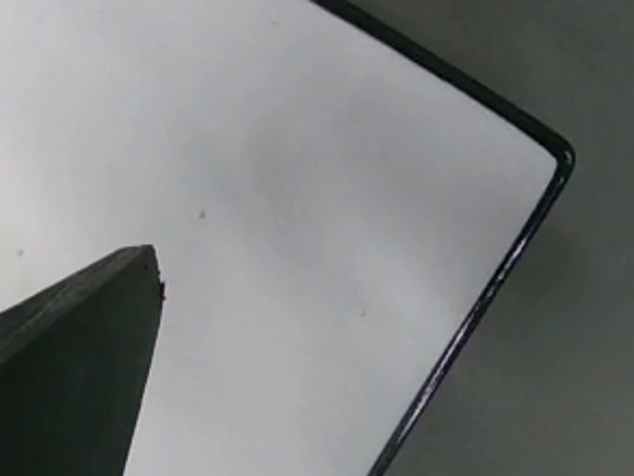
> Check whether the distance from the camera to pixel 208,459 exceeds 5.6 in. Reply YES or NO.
YES
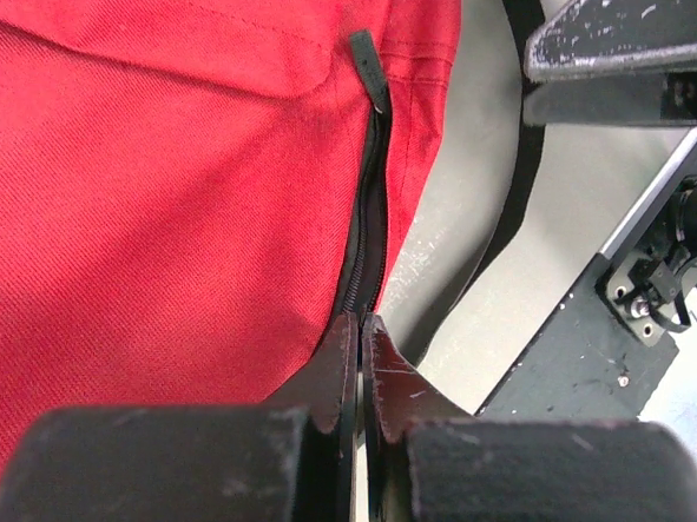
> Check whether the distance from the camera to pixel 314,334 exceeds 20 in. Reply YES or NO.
NO
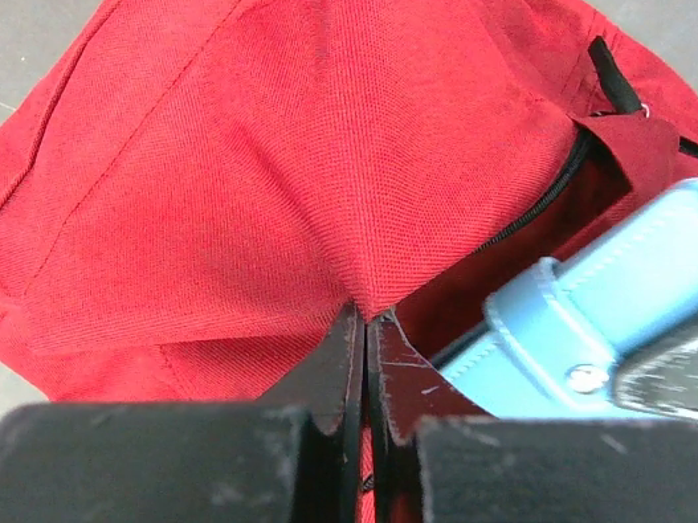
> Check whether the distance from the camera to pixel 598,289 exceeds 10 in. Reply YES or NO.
NO
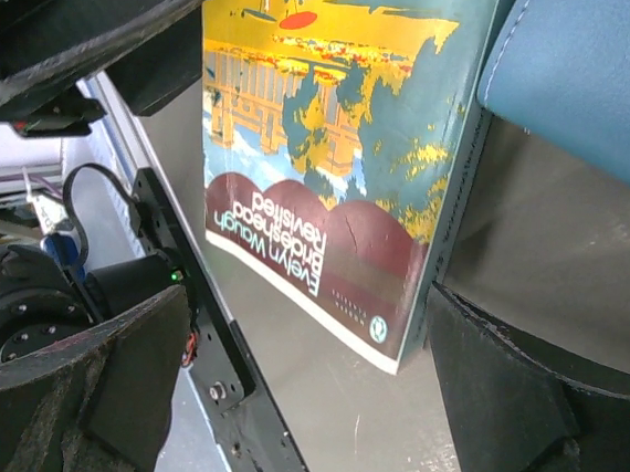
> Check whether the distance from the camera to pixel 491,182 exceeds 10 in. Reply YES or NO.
NO
